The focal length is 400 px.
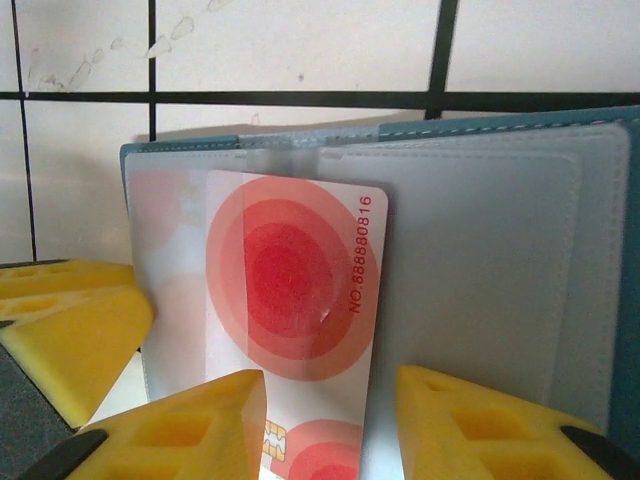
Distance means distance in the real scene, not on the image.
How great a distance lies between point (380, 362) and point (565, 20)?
79mm

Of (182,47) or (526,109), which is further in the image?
(182,47)

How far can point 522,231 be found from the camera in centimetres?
7.4

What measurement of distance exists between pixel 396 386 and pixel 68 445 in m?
0.063

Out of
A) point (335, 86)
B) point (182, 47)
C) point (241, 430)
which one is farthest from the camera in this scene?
point (182, 47)

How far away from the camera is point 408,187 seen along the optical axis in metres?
0.084

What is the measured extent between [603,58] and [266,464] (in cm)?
12.8

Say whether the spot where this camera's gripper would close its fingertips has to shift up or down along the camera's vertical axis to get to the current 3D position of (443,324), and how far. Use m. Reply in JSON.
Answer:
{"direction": "up", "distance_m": 0.017}

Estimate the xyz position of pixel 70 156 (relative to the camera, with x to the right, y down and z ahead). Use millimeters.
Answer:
(-109, -38, 171)

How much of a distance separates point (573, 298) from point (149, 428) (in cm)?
7.9

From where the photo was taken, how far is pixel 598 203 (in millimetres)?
67

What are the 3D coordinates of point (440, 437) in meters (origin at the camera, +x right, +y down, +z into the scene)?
(0.019, 0.030, 0.061)

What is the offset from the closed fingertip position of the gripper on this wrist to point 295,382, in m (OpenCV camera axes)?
(-0.008, 0.002, 0.010)

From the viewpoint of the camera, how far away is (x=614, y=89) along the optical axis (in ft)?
0.229

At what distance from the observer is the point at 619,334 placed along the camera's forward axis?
69 mm

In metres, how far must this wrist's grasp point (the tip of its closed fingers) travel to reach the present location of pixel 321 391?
0.008

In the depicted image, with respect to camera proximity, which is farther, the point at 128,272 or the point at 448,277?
the point at 128,272

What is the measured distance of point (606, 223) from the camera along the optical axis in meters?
0.067

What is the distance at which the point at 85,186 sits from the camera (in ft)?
0.552

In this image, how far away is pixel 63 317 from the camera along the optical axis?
106mm

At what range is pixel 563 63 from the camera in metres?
0.073

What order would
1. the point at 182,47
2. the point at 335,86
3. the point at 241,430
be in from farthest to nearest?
the point at 182,47 > the point at 335,86 > the point at 241,430

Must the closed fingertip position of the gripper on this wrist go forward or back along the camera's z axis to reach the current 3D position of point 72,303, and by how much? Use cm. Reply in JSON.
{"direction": "forward", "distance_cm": 1.9}

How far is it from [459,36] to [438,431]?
0.076m

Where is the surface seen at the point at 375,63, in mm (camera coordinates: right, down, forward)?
(13, -42, 92)

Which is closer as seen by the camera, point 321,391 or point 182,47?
point 321,391
